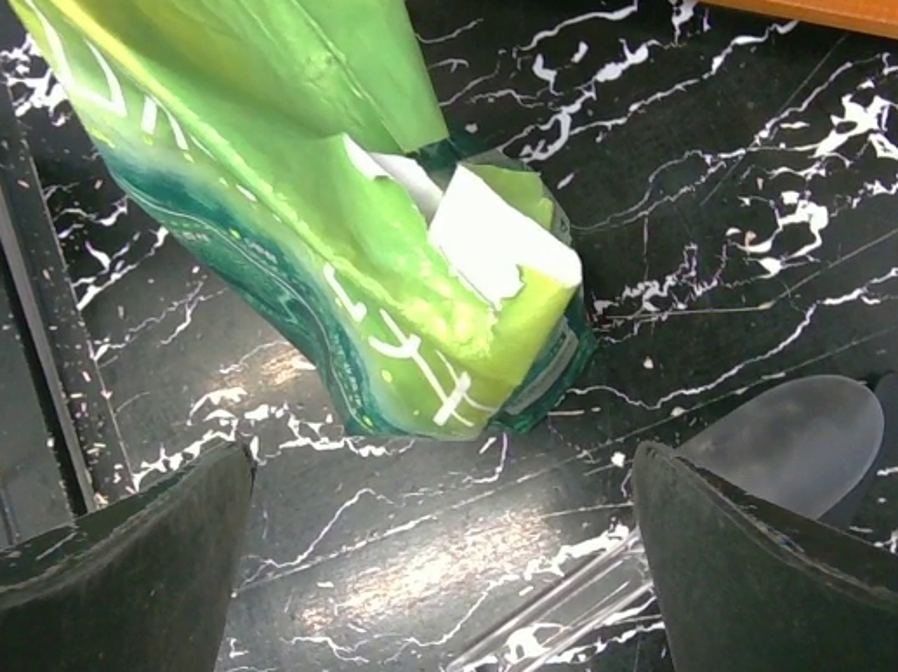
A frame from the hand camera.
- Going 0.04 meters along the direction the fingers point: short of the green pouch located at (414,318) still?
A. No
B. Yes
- A. No
